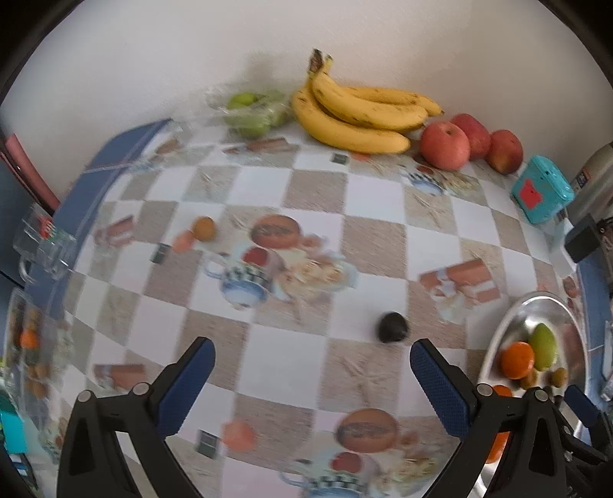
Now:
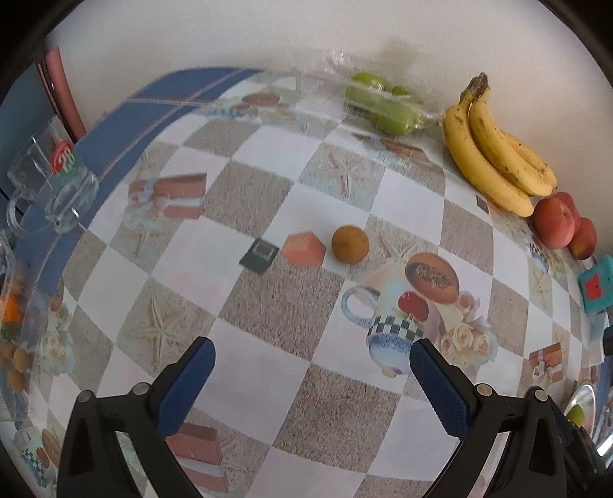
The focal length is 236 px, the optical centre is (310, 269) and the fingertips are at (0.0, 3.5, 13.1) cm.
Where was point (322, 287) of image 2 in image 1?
[192, 260]
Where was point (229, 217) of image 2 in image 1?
[145, 236]
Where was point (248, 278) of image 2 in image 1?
[155, 267]
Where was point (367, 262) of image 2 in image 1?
[220, 237]
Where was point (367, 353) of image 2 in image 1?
[221, 296]
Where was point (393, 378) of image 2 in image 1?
[242, 311]
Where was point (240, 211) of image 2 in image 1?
[150, 231]
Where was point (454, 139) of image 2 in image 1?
[301, 117]
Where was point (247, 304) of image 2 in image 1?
[154, 282]
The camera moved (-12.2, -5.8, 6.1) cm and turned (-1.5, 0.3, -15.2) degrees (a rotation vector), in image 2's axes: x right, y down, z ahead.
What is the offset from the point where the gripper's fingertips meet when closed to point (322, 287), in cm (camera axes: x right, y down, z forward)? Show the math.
Match in image 1: (192, 260)
Lens distortion: too large to triangulate
Depth by eye ≈ 15.6 cm
Right of the camera = (x - centre x) · depth / focal length = (322 - 310) · 15.6 / 236 = 0.8 cm
Down from the camera = (y - centre y) · depth / focal length = (287 - 269) · 15.6 / 236 = 1.2 cm
Offset = (right, down, depth) - fingertips = (0.8, 1.2, 15.6) - (0.0, 3.5, 13.1) = (0.8, -2.3, 2.5) cm
Between the fingers? no
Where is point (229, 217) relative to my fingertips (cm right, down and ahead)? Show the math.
Match in image 1: (145, 236)
Lens distortion: too large to triangulate
Depth by eye ≈ 17.0 cm
Right of the camera ≈ -6.2 cm
Down from the camera ≈ -4.0 cm
Offset = (right, down, depth) - fingertips = (-6.2, -4.0, 17.0) - (0.0, 3.5, 13.1) = (-6.2, -7.5, 3.9) cm
Between the fingers? no
